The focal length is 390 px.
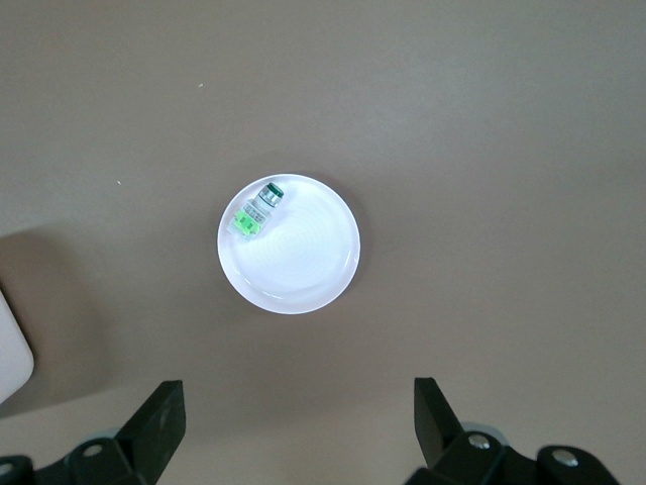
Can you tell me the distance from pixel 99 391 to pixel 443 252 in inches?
21.25

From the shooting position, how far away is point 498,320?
526 mm

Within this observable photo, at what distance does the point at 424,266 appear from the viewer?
1.689ft

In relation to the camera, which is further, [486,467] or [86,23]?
[86,23]

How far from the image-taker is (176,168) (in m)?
0.503

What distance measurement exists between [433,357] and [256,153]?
36.4 cm

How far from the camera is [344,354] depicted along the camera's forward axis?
21.56 inches

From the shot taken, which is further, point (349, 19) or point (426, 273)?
point (426, 273)

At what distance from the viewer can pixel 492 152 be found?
48.0 cm

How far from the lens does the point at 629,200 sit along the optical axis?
484 mm

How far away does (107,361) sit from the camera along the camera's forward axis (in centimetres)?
56.8

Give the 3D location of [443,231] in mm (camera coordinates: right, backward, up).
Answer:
(152, -504, 16)

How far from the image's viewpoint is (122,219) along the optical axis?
1.709ft

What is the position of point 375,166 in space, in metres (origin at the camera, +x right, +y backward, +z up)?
(0.063, -0.490, 0.098)

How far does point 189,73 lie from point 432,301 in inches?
16.77

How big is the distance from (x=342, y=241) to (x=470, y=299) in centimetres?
18.9

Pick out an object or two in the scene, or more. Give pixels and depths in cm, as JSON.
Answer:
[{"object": "pink plate", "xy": [293, 282], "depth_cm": 52.6}]

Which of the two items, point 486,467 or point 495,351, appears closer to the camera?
point 486,467
